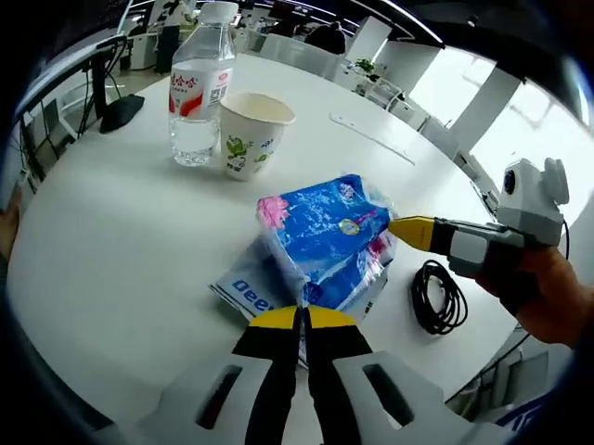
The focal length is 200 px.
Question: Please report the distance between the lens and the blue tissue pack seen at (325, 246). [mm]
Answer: It's 133 mm away.

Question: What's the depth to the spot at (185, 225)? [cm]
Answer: About 15.1 cm from the camera.

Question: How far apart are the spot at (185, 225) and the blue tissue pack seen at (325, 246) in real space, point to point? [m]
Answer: Looks like 0.121 m.

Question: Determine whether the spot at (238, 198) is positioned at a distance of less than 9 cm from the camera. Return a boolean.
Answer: False

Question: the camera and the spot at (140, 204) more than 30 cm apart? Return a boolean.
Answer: False

